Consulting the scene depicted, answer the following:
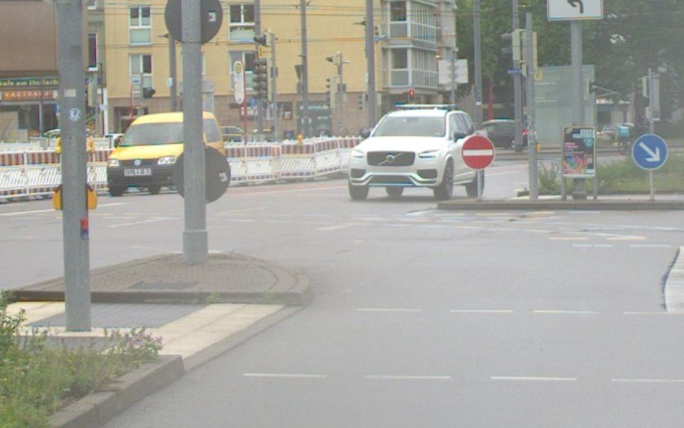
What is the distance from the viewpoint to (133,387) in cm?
1455

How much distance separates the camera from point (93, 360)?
51.2ft

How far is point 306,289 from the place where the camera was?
22.6 meters

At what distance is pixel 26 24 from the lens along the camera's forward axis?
71748 mm

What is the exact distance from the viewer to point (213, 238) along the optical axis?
27.4m

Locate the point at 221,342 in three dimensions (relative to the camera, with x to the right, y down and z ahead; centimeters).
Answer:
(-81, 86, 1879)

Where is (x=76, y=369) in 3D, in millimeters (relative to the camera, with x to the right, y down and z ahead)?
(-1365, 797, 14386)

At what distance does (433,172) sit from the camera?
53.8 meters

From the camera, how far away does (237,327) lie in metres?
20.1

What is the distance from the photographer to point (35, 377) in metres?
12.7

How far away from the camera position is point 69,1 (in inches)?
2850

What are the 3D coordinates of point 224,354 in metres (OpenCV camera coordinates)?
(-0.74, 0.89, 17.76)

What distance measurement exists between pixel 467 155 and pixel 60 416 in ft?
137
